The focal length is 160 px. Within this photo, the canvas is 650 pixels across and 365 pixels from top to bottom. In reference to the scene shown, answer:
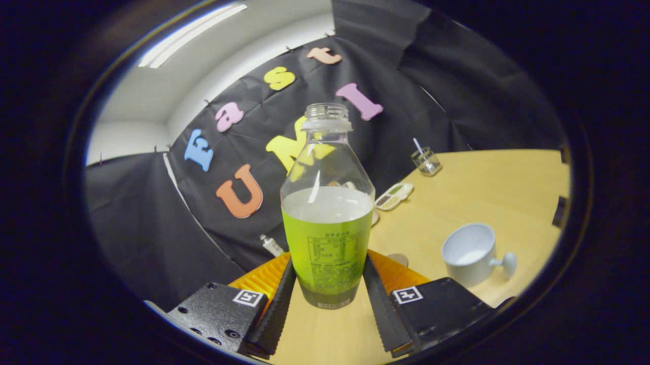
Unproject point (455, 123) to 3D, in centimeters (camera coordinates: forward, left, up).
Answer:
(75.9, -84.1, 47.6)

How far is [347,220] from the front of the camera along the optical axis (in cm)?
9.1

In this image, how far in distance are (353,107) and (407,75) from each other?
0.526 metres

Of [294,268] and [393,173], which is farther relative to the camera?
[393,173]

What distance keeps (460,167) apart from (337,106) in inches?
23.68

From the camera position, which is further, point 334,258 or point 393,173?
point 393,173

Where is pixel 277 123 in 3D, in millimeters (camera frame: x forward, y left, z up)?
(834, 296, 406)

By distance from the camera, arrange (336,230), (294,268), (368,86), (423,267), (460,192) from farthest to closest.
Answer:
1. (368,86)
2. (460,192)
3. (423,267)
4. (294,268)
5. (336,230)

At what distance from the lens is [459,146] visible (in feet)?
2.547

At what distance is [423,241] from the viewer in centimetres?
30.1

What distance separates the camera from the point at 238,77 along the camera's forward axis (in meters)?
0.804

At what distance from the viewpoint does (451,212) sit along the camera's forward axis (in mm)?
315

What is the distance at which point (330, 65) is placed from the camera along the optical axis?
76.9 centimetres

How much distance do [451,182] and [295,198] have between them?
1.761ft

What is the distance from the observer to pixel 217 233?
83.3cm

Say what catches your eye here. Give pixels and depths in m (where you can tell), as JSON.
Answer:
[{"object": "green label", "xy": [327, 228], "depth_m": 0.090}, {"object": "white handled cup", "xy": [469, 253]}]

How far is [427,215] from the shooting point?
38.3 centimetres

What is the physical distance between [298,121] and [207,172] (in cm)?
70.0
